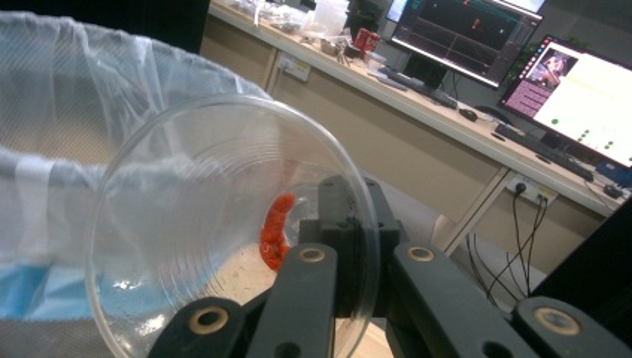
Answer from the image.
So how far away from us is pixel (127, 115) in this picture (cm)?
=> It's about 31.8 centimeters away.
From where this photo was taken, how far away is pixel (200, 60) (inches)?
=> The depth is 12.6 inches.
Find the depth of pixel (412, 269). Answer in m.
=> Its depth is about 0.066 meters.
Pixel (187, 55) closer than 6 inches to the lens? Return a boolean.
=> False
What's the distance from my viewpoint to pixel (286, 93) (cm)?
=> Roughly 158.8 centimeters.
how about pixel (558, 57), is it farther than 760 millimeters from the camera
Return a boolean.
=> True
